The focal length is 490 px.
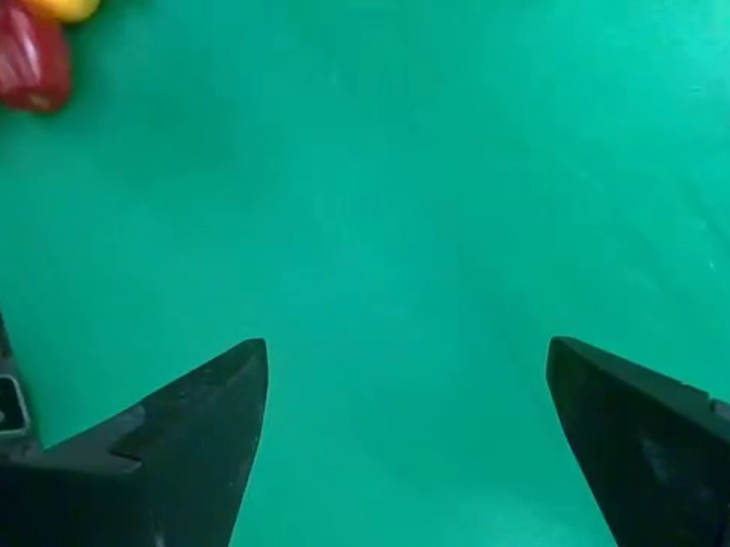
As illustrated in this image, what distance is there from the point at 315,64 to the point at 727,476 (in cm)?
39.2

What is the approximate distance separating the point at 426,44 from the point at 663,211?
0.686ft

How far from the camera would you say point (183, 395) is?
0.251 ft

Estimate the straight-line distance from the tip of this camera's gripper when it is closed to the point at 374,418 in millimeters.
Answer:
220

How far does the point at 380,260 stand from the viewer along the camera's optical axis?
34.1 cm

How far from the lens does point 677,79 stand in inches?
13.24

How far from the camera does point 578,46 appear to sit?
355mm

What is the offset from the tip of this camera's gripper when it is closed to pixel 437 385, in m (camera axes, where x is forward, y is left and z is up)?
(0.205, -0.035, -0.052)

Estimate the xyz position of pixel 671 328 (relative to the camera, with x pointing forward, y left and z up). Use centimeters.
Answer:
(29.8, -18.7, -3.4)

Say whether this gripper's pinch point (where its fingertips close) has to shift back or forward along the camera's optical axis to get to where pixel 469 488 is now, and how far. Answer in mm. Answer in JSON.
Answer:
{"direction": "forward", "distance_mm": 186}

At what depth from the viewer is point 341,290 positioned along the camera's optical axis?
34.1cm

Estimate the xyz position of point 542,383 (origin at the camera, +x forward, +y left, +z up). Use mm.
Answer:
(303, -109, -68)

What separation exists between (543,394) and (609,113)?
0.20 meters

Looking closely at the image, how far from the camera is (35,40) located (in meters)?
0.39

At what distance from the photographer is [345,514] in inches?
11.96

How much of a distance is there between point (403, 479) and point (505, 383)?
8.7 cm

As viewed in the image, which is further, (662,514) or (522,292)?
(522,292)

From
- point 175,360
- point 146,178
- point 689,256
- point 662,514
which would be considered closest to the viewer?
point 662,514

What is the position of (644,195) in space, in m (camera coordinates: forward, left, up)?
(0.321, -0.183, 0.051)

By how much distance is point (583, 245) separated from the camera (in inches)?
12.58

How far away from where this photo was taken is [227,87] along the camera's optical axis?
1.319 ft

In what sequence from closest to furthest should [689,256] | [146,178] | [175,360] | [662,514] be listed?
[662,514], [689,256], [175,360], [146,178]

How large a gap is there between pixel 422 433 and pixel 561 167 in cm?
20.0

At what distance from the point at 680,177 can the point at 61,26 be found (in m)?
0.53

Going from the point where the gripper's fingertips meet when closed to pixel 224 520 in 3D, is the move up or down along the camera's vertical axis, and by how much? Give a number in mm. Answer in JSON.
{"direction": "down", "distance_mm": 23}

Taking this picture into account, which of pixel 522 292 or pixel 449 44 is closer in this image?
pixel 522 292

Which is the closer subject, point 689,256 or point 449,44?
point 689,256
